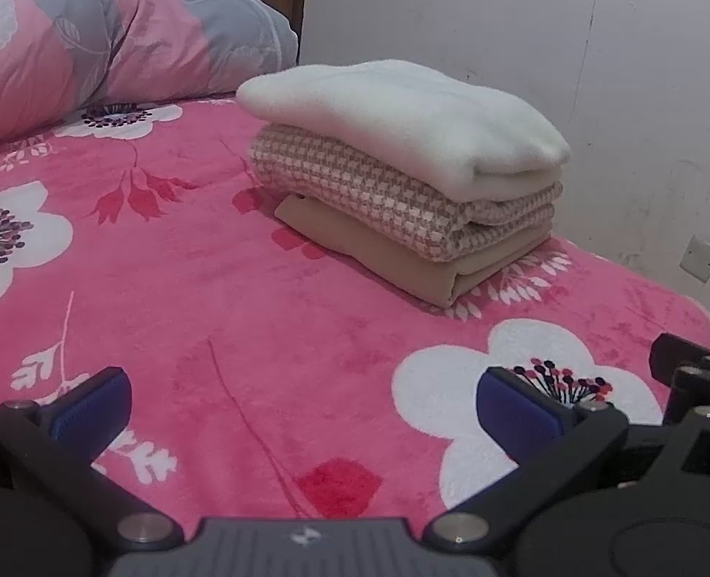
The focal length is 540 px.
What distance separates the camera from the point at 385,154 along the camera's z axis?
0.441 metres

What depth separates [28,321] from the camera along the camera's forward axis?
1.305 ft

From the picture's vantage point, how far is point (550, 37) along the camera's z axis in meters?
1.248

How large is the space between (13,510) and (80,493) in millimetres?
10

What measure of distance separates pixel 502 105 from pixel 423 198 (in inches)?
5.67

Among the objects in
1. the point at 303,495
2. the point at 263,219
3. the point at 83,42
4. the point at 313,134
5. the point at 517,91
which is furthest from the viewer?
the point at 517,91

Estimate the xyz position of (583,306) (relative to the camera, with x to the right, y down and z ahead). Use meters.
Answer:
(0.234, 0.021, 0.513)

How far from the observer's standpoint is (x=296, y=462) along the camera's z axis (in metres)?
0.328

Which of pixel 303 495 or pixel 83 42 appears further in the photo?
pixel 83 42

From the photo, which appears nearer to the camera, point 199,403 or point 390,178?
point 199,403

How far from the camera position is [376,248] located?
19.93 inches

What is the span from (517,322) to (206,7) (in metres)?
0.808

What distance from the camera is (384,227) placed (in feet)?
1.541

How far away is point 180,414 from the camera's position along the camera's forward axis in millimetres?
349

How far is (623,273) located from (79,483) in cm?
62.2

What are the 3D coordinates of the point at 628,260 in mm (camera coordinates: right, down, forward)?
(717, -63, 1274)

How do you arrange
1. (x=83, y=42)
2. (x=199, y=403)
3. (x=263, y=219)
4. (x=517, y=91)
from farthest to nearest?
(x=517, y=91) > (x=83, y=42) > (x=263, y=219) > (x=199, y=403)

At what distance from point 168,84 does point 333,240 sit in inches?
20.96

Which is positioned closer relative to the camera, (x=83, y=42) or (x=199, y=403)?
(x=199, y=403)

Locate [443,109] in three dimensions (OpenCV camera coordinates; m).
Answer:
(0.076, -0.148, 0.428)

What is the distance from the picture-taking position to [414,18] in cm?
157.6

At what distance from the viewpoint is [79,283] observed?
0.453 m

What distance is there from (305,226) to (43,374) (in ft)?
1.037
